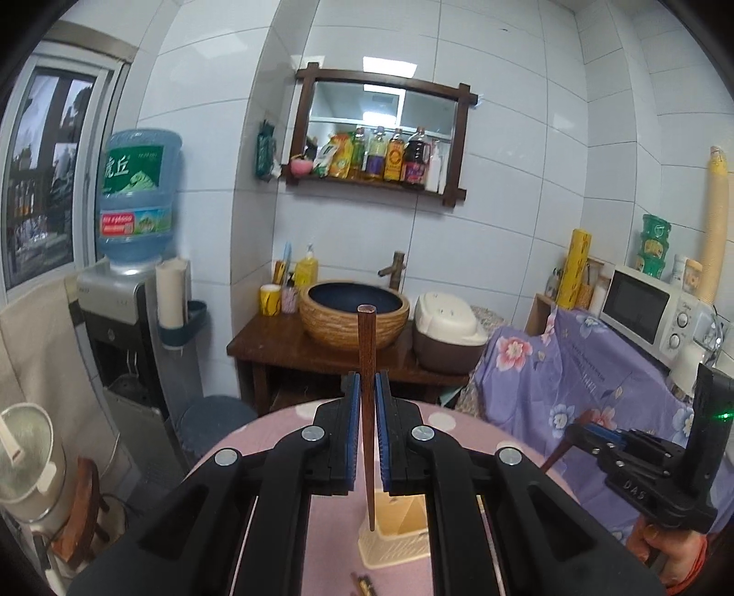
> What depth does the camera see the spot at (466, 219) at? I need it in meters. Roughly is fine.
1.13 m
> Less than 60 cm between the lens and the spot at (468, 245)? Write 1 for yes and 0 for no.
0
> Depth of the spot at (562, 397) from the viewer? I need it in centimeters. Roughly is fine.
88 cm
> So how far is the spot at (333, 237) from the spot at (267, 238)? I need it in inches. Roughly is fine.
11 in
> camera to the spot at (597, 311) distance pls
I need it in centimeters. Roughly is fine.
89 cm
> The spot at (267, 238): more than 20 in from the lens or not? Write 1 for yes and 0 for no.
1
